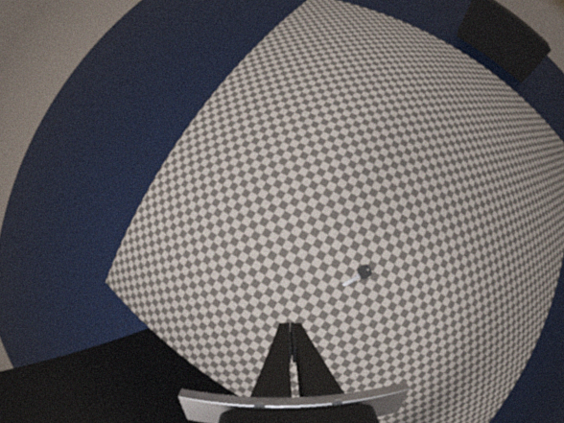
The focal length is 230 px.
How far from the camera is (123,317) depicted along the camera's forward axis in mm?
1253

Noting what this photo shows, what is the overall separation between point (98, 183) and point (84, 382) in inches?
69.57

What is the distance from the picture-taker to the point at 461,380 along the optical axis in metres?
0.25

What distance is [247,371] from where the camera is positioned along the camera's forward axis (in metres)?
0.31

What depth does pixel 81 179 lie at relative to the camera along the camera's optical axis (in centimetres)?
156.9

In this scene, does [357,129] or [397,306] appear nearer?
[397,306]

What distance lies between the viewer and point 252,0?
1.79 m

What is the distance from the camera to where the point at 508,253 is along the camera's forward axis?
0.942 feet

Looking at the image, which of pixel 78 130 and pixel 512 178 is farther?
pixel 78 130

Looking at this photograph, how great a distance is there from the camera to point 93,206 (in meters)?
1.48

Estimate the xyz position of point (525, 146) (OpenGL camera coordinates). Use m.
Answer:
(0.571, 0.167, -0.319)

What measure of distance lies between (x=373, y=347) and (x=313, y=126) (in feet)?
1.22

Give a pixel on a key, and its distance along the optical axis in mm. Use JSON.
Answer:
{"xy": [361, 274], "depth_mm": 319}

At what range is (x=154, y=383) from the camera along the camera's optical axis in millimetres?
425

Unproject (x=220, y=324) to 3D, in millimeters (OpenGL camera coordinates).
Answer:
(-98, -179, -331)

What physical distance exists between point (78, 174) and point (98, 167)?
34.4 centimetres

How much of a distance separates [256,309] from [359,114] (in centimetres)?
36.8

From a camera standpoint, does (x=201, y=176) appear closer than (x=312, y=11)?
Yes
